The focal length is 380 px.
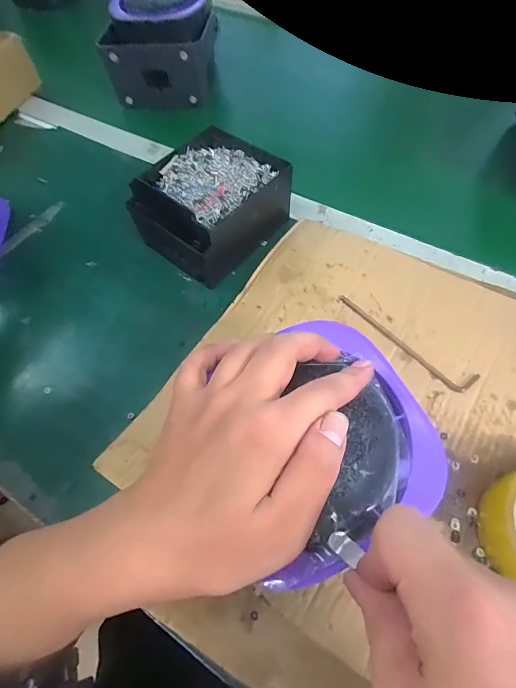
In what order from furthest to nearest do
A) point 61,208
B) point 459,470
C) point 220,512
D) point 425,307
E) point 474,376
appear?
point 61,208, point 425,307, point 474,376, point 459,470, point 220,512

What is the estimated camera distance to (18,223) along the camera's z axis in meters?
0.485

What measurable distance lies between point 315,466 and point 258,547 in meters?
0.041

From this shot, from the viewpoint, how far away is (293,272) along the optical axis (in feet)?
1.305

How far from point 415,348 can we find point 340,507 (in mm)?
197

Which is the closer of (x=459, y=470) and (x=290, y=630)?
(x=290, y=630)

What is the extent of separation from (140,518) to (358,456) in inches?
4.70

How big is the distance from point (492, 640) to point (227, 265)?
364mm

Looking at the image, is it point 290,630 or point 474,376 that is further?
point 474,376

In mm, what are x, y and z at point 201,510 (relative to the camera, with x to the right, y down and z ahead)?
(-25, 74, 167)

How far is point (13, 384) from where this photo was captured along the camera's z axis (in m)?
0.391

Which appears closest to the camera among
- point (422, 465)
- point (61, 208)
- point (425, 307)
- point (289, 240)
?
point (422, 465)

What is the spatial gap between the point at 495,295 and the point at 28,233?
20.95 inches

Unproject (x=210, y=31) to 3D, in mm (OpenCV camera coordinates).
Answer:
(-71, -471, 589)

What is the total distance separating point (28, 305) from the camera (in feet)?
1.428

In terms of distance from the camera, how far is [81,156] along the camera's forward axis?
53.2 cm

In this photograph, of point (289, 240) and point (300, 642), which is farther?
point (289, 240)

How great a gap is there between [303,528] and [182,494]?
57mm

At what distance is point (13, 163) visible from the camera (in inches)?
21.54

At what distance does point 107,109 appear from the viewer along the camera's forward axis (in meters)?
0.689

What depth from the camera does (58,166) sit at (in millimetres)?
533

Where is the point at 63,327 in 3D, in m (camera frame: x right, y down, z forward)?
(-0.207, -0.017, 0.413)

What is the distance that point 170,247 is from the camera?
414 mm
